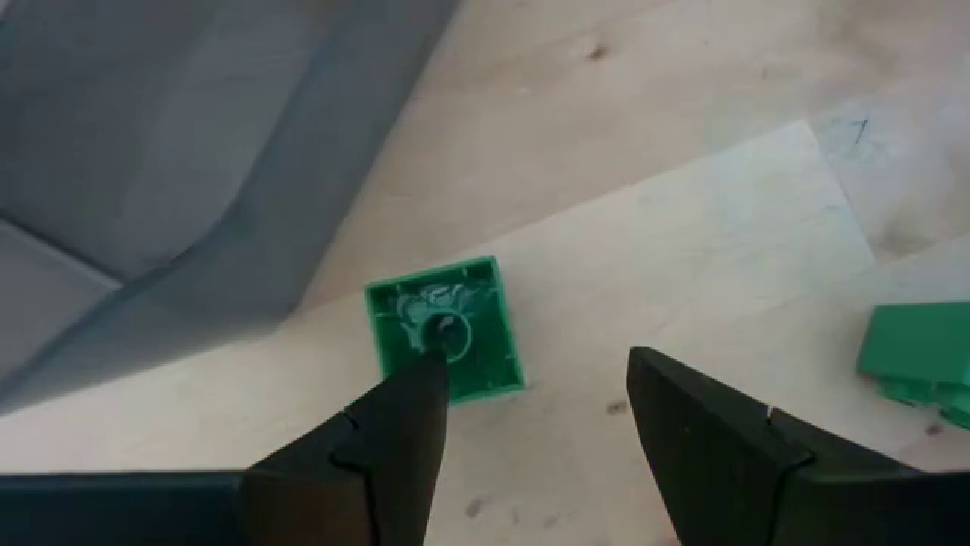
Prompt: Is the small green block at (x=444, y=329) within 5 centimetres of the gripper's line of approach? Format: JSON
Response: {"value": true}

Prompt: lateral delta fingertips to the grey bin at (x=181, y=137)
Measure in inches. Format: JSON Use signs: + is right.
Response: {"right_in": -3.8}

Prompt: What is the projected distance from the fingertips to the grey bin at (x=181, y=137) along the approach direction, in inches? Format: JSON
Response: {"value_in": 1.7}

